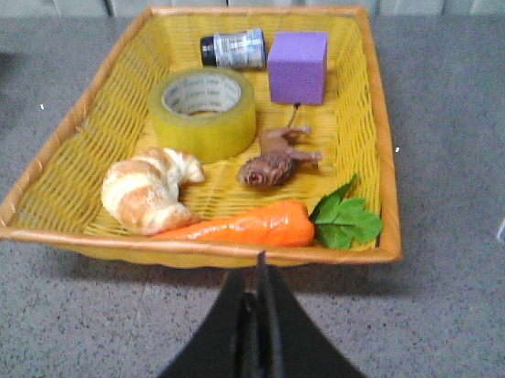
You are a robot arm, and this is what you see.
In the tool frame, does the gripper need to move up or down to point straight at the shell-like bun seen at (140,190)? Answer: Down.
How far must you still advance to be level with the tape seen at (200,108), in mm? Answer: 414 millimeters.
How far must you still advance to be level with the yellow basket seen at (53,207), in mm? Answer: 241 millimeters.
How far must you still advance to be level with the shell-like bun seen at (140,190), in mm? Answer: 237 millimeters.
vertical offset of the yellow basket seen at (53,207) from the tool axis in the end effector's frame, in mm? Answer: Down by 80 millimeters.
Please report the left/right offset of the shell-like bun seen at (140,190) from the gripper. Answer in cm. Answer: Left by 8.9 centimeters.
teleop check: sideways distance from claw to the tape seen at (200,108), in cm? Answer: Left by 5.8 centimeters.
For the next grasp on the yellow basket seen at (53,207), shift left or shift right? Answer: Left.
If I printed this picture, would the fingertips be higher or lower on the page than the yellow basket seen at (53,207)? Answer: Lower.
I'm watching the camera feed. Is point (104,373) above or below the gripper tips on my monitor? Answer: Below.
